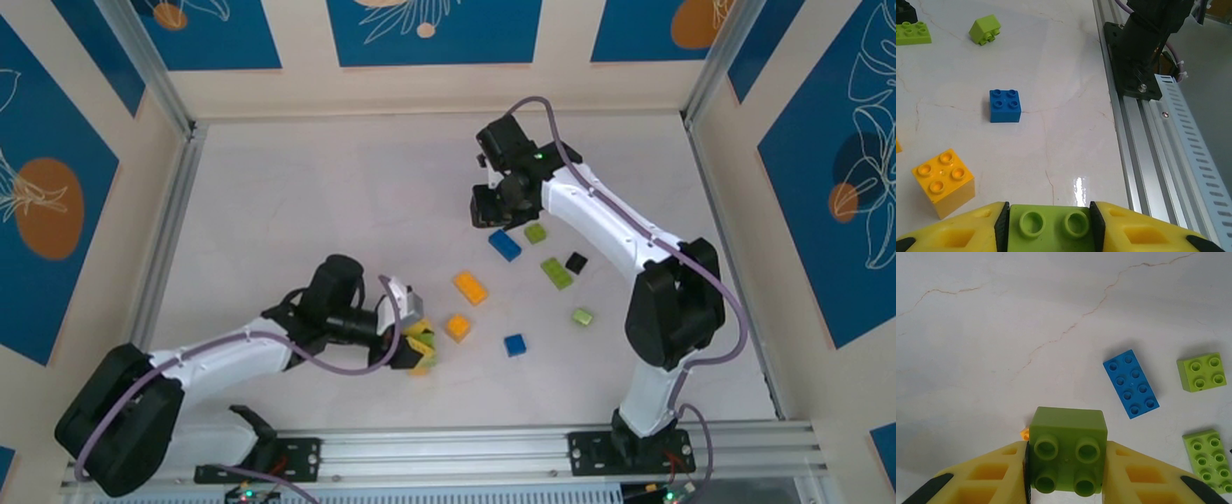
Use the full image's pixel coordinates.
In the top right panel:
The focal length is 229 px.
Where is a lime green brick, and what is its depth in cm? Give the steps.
Position in the image: (1049, 233)
Edge pixels: (1008, 236), (1093, 236)
Apparent size = 1093 - 1008 = 85 px
True size ≈ 3.0 cm
Distance = focal length * true size / apparent size = 229 * 3.0 / 85 = 8.1 cm
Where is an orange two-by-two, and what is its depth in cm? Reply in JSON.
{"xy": [944, 181], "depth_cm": 16.0}
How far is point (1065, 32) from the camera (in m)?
0.401
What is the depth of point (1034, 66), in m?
0.322
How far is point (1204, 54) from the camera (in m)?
0.486
